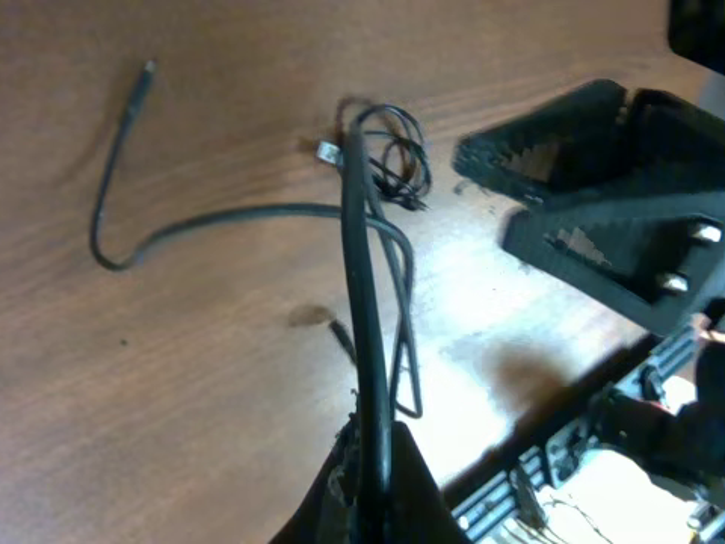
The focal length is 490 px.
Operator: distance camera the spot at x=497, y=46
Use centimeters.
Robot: 42.2 cm
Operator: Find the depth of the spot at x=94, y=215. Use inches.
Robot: 11.7 in
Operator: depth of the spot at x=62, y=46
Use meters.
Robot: 0.278 m
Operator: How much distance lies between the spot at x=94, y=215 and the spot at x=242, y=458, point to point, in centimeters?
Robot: 19.7 cm
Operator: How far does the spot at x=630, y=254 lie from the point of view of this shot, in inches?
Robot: 6.8 in
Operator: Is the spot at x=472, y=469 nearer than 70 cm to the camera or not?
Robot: yes
